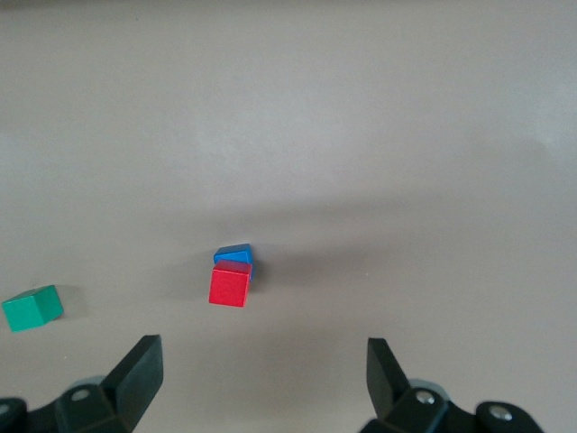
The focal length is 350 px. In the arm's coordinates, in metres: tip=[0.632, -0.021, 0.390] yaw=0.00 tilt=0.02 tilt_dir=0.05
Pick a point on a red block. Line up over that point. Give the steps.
Red block: at (230, 285)
Spot straight below the gripper: (276, 227)
Error right in the picture ≈ -0.061 m
Error up in the picture ≈ -0.064 m
Picture right, in the arm's axes = (cos(yaw), sin(yaw)) = (cos(0.00), sin(0.00)) = (1.000, 0.000)
Picture up, in the arm's axes = (-sin(yaw), cos(yaw)) = (0.000, 1.000)
Move = error right × picture right + error up × picture up = -0.061 × (1.000, 0.000) + (-0.064) × (0.000, 1.000) = (-0.061, -0.064) m
New position = tip + move = (0.632, -0.021) + (-0.061, -0.064) = (0.571, -0.085) m
Length of the move = √((-0.061)² + (-0.064)²) = 0.088 m
Lined up already (within 0.02 m)? 0.088 ≥ 0.02, so no
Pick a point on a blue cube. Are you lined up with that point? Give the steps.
Blue cube: at (235, 254)
Spot straight below the gripper: (276, 227)
Error right in the picture ≈ -0.060 m
Error up in the picture ≈ -0.034 m
Picture right, in the arm's axes = (cos(yaw), sin(yaw)) = (cos(0.00), sin(0.00)) = (1.000, 0.000)
Picture up, in the arm's axes = (-sin(yaw), cos(yaw)) = (0.000, 1.000)
Move = error right × picture right + error up × picture up = -0.060 × (1.000, 0.000) + (-0.034) × (0.000, 1.000) = (-0.060, -0.034) m
New position = tip + move = (0.632, -0.021) + (-0.060, -0.034) = (0.572, -0.055) m
Length of the move = √((-0.060)² + (-0.034)²) = 0.069 m
Lined up (within 0.02 m)? 0.069 ≥ 0.02, so no
